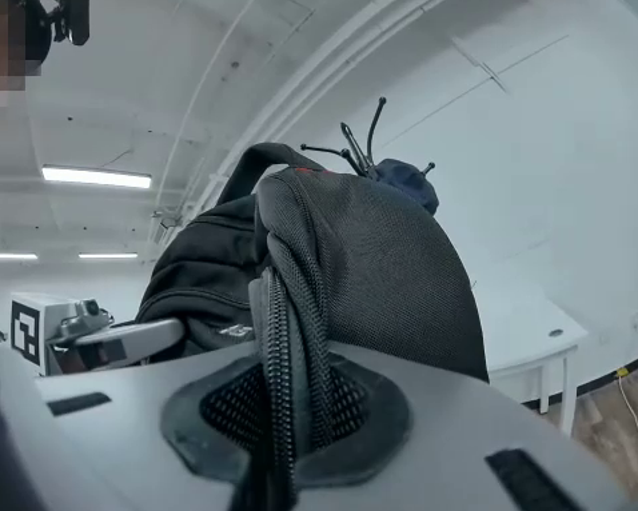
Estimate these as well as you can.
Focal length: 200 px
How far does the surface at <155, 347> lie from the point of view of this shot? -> 12 cm
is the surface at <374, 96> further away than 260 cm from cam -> no
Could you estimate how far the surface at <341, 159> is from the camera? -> 170 cm
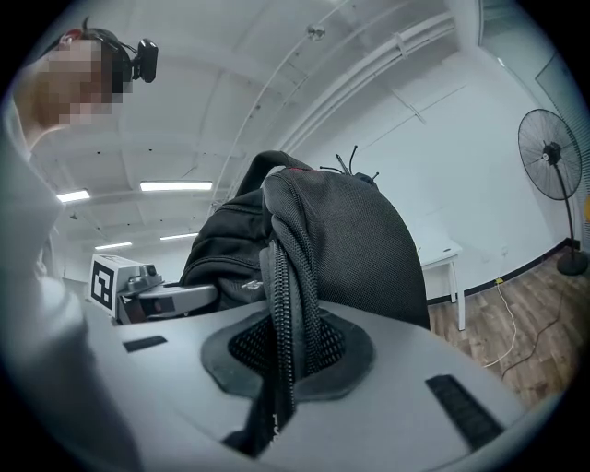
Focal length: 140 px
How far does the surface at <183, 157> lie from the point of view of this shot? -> 211 cm
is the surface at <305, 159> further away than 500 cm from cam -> no
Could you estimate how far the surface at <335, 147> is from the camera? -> 186 cm
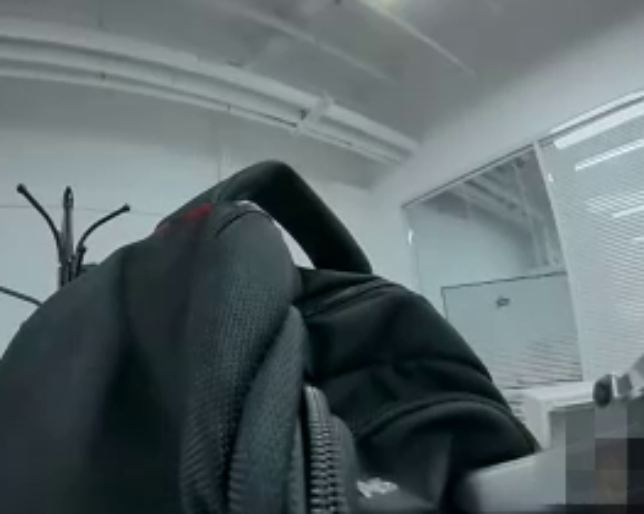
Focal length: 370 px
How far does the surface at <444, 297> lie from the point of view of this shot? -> 276 cm
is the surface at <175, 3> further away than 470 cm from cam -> no
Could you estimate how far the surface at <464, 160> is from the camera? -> 254 cm
